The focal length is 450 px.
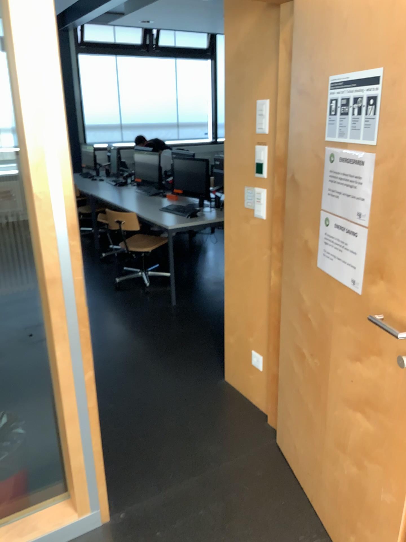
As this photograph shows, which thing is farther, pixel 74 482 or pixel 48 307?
pixel 74 482

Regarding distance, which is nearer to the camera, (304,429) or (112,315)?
(304,429)

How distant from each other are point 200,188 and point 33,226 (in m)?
3.32

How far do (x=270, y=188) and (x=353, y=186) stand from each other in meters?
0.75

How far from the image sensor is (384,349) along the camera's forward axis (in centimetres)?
127

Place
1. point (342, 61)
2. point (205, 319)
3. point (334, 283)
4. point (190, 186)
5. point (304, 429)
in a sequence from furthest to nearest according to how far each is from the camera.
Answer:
point (190, 186) → point (205, 319) → point (304, 429) → point (334, 283) → point (342, 61)

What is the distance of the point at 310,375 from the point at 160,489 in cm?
87

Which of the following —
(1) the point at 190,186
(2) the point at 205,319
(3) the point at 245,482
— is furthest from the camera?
(1) the point at 190,186

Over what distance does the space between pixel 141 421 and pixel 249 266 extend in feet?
3.37

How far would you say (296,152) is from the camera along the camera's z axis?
1.75m

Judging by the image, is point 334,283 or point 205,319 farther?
point 205,319

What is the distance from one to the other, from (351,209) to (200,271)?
11.3ft

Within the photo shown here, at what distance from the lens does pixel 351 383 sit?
1.47m

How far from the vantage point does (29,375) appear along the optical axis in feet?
9.79

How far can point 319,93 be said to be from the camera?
1516mm

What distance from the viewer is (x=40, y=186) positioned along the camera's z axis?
1402mm

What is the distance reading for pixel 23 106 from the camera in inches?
52.3

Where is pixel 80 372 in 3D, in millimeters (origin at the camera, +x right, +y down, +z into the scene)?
(-441, 389, 1646)

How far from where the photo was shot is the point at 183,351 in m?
3.23

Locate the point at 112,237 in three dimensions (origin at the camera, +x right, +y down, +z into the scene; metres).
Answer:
(-0.87, -0.27, 4.39)

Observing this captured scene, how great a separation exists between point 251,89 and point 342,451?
1.59 meters

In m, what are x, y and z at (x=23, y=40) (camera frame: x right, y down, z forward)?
(-0.50, -0.63, 1.28)

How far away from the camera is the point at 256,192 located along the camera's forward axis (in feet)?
7.56
